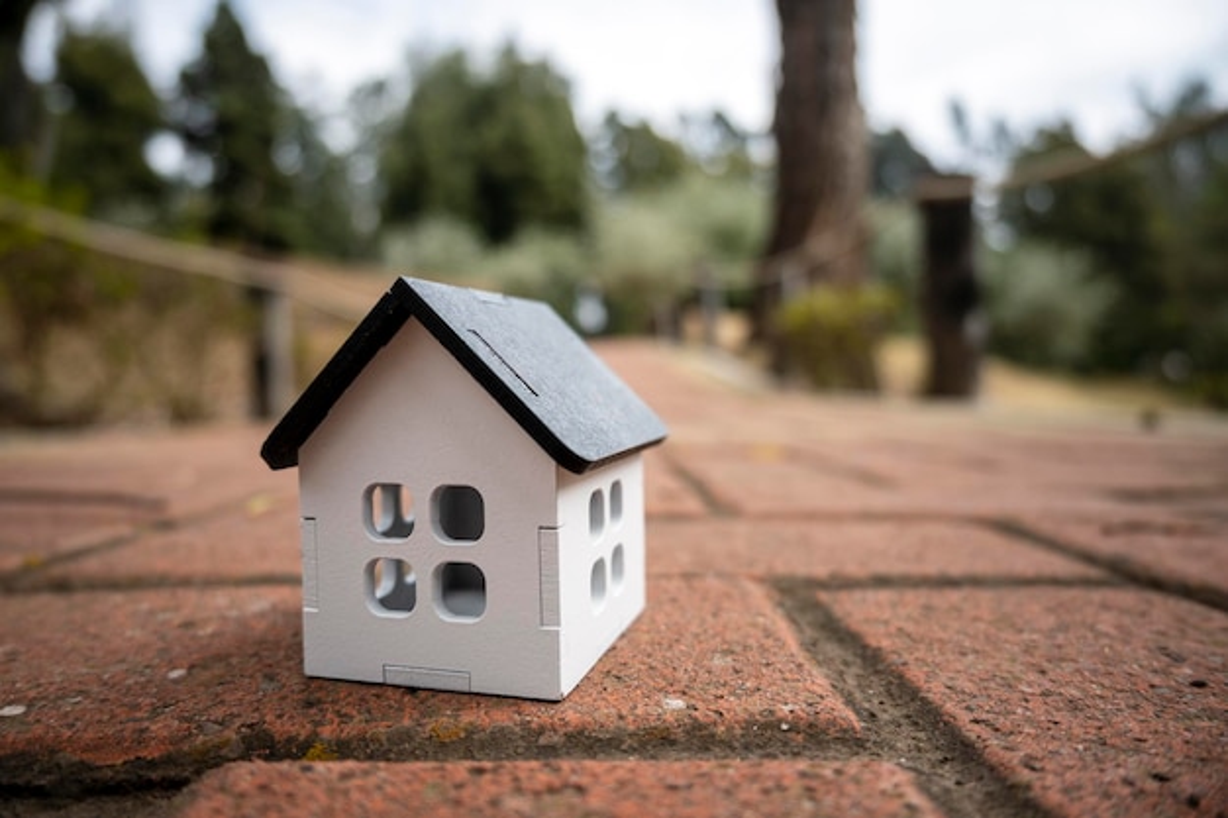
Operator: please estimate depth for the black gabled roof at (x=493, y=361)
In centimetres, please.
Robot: 25.4 cm
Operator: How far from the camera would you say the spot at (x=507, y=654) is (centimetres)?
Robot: 25.8 cm
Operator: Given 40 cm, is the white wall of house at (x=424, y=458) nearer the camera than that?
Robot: yep
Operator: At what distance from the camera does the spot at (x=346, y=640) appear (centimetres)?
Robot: 26.9 cm
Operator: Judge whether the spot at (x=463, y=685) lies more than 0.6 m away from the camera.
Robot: nope
